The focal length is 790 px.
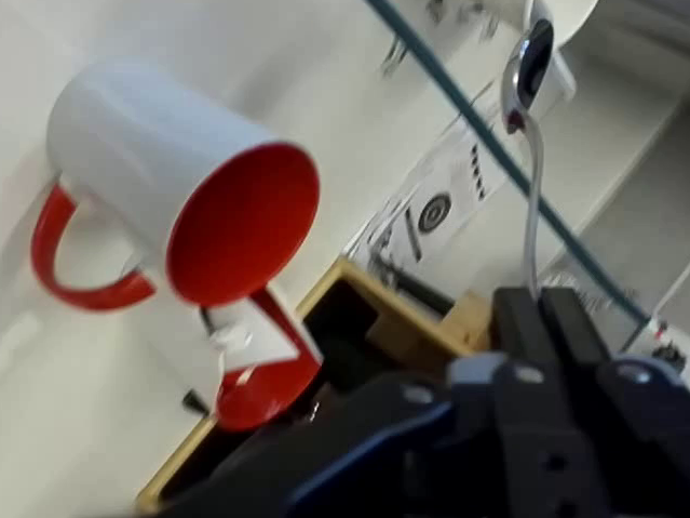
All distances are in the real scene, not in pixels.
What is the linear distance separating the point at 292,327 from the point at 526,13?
0.770 ft

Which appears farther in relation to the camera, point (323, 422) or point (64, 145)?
point (64, 145)

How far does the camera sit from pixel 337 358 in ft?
2.236

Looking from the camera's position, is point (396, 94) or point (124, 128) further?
point (396, 94)

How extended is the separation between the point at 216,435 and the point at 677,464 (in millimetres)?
605

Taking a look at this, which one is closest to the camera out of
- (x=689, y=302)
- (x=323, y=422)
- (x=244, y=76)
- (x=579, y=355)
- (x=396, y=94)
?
(x=323, y=422)

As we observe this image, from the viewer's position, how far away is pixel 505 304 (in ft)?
0.510

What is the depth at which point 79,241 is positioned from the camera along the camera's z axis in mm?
451

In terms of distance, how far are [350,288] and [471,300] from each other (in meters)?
0.116

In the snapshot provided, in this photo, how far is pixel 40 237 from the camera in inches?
15.42

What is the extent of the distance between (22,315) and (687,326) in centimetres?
68.1

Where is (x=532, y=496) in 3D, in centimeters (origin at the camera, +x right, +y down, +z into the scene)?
(2.2, 2.7, 9.0)

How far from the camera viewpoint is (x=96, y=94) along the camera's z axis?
385mm

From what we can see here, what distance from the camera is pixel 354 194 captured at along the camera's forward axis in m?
0.631

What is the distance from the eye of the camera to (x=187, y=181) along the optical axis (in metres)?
0.339

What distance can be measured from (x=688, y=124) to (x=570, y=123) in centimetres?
13.6

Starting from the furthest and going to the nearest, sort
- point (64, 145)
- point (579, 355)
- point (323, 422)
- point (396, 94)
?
point (396, 94)
point (64, 145)
point (579, 355)
point (323, 422)

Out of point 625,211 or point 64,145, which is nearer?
point 64,145

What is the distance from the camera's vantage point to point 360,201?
0.643m

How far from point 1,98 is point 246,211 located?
0.404 ft

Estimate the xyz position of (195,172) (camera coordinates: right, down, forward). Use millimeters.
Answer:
(-63, -37, 339)

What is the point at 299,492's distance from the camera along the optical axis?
0.320 feet

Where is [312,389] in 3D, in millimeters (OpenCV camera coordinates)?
(-27, 113, 686)
